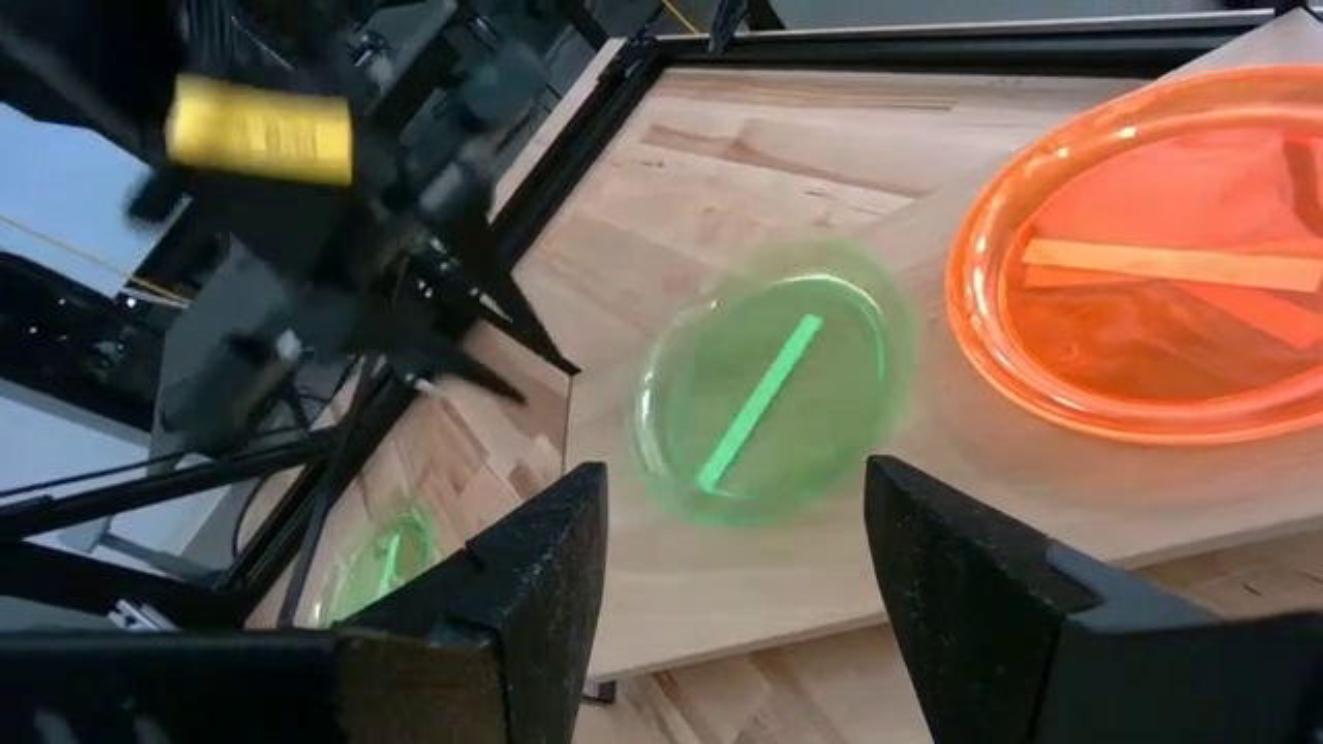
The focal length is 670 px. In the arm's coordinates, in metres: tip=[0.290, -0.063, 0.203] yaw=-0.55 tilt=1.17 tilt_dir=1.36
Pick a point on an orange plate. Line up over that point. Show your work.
Orange plate: pixel (1137, 265)
Going straight down, the gripper lands at: (1038, 699)
Gap right in the image: about 0.085 m
Gap up in the image: about 0.141 m
Image right, in the arm's axes = (cos(yaw), sin(yaw)) = (cos(-0.55), sin(-0.55)) = (0.853, -0.523)
Image up, in the arm's axes = (-sin(yaw), cos(yaw)) = (0.523, 0.853)
Move = gap right * image right + gap up * image up = 0.085 * (0.853, -0.523) + 0.141 * (0.523, 0.853) = (0.146, 0.076) m
Target = tip + move = (0.290, -0.063) + (0.146, 0.076) = (0.436, 0.013) m
Length of the move = sqrt(0.146^2 + 0.076^2) = 0.165 m
Already lined up (within 0.02 m)? 0.165 >= 0.02, so no
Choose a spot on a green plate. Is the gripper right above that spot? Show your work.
Green plate: pixel (774, 389)
Going straight down, the gripper lands at: (1038, 699)
Gap right in the image: about -0.076 m
Gap up in the image: about 0.156 m
Image right, in the arm's axes = (cos(yaw), sin(yaw)) = (cos(-0.55), sin(-0.55)) = (0.853, -0.523)
Image up, in the arm's axes = (-sin(yaw), cos(yaw)) = (0.523, 0.853)
Move = gap right * image right + gap up * image up = -0.076 * (0.853, -0.523) + 0.156 * (0.523, 0.853) = (0.017, 0.173) m
Target = tip + move = (0.290, -0.063) + (0.017, 0.173) = (0.307, 0.110) m
Length of the move = sqrt(0.017^2 + 0.173^2) = 0.174 m
Lined up (within 0.02 m)? 0.174 >= 0.02, so no
